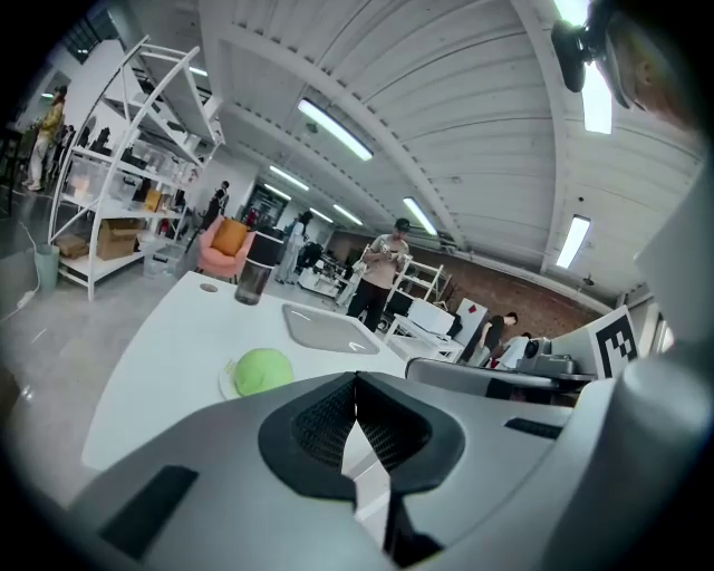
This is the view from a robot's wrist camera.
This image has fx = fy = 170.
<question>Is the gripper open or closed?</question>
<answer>closed</answer>
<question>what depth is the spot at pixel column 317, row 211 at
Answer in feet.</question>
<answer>about 18.5 ft</answer>
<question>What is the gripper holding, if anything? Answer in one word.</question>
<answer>nothing</answer>
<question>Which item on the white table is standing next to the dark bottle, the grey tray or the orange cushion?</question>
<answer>the grey tray</answer>
